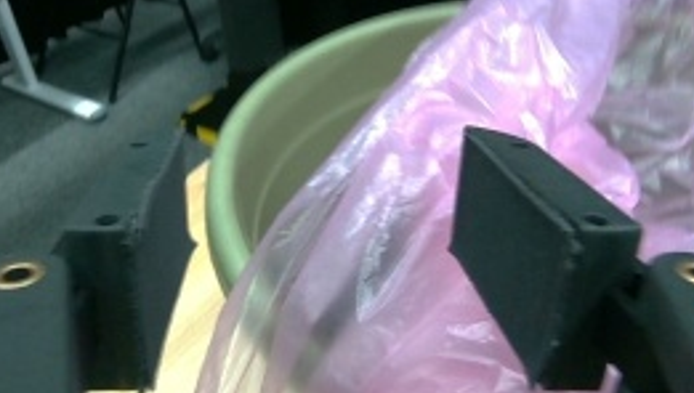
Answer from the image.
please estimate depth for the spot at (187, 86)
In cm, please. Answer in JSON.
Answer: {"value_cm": 190.1}
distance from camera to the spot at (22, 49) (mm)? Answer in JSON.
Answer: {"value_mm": 1780}
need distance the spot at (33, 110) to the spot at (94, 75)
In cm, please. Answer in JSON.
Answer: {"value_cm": 25.4}
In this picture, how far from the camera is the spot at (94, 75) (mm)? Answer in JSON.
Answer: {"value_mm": 1953}
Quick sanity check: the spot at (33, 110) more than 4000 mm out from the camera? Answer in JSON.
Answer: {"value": false}
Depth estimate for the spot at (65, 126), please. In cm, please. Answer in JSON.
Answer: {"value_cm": 172.9}
